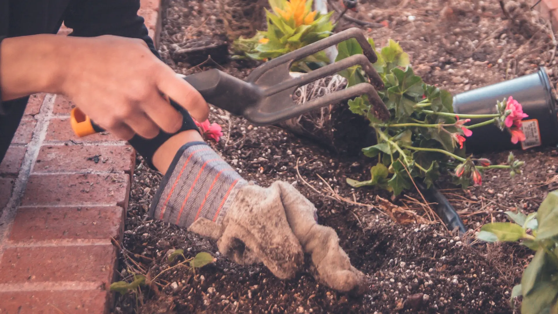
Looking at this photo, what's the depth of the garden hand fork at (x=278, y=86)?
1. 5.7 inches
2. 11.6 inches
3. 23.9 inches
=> 3
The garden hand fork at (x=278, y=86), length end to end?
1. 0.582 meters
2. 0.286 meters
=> 2
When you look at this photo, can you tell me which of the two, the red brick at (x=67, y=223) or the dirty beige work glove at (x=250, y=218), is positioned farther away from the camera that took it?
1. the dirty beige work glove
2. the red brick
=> 2
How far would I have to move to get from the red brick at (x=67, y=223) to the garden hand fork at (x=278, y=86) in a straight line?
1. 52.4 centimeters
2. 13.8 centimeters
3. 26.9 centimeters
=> 3
